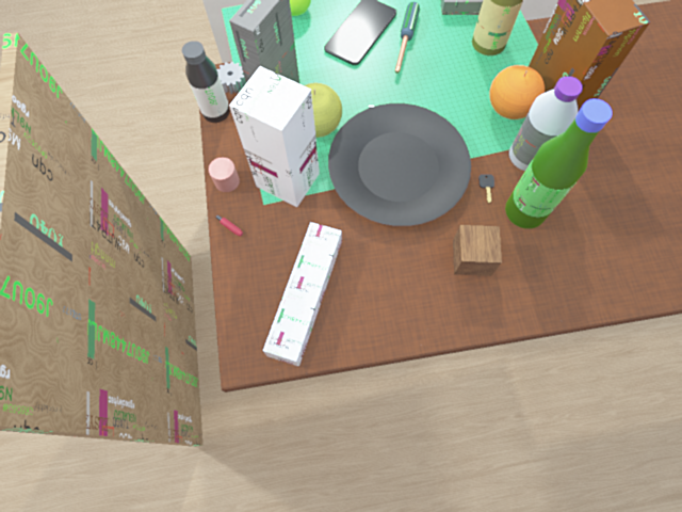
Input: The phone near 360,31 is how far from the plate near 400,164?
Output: 26.8cm
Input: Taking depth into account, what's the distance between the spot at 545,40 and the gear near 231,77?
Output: 49.0cm
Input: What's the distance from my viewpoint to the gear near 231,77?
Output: 82.1cm
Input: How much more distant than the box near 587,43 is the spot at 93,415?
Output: 10.6cm
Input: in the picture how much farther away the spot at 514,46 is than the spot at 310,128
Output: 20.8cm
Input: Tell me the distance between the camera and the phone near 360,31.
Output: 87.1cm
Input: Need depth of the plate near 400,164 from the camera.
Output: 77.7cm
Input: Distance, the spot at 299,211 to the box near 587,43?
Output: 45.8cm
